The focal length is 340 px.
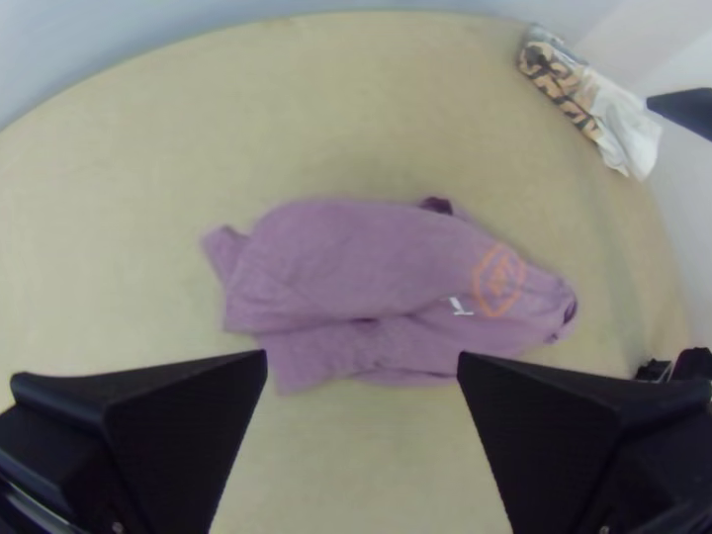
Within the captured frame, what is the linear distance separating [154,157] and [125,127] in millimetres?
65

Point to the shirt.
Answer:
(355, 258)

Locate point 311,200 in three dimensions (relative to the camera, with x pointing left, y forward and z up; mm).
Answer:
(39, 301, 60)

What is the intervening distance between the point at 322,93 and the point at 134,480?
38.2 centimetres

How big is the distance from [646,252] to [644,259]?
0.018 m

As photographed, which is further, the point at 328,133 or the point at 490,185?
the point at 490,185

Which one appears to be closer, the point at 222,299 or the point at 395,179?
the point at 222,299

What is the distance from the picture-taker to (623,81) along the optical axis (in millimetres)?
947

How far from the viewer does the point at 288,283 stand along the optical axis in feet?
0.875

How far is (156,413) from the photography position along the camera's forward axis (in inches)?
2.07

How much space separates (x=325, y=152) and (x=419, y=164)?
0.102 metres

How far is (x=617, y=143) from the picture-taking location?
40.9 cm

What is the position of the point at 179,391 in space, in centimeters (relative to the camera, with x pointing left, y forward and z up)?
(3.7, 6.1, -2.5)

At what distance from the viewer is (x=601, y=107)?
0.393 metres

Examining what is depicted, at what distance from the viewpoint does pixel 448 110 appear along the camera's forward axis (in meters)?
0.381

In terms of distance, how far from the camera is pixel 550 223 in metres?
0.386

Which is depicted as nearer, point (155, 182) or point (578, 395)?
point (578, 395)

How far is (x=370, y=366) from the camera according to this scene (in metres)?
0.289
